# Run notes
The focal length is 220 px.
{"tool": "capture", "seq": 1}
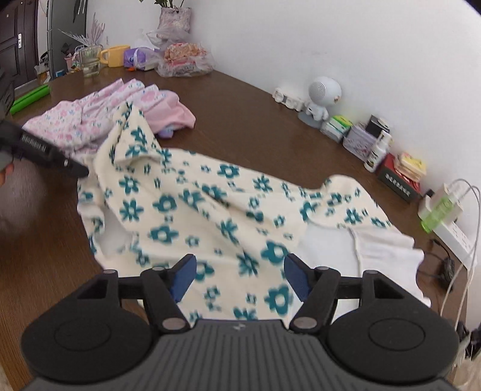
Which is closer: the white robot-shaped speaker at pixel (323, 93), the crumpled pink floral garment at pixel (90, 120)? crumpled pink floral garment
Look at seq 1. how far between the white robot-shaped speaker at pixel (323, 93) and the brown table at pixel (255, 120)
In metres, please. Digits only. 0.179
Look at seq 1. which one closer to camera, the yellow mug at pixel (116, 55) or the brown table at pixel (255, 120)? brown table
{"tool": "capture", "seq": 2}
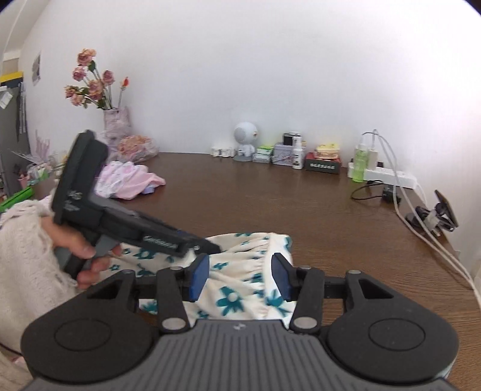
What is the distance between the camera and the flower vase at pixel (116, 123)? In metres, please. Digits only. 0.889
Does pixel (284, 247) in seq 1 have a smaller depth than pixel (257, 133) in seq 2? Yes.
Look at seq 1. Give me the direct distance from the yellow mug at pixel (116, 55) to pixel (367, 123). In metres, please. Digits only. 0.880
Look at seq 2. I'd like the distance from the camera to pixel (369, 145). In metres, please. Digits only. 0.528
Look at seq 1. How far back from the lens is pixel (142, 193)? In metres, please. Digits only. 0.253
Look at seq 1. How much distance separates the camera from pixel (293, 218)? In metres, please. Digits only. 0.278
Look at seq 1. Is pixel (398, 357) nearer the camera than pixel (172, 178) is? Yes.
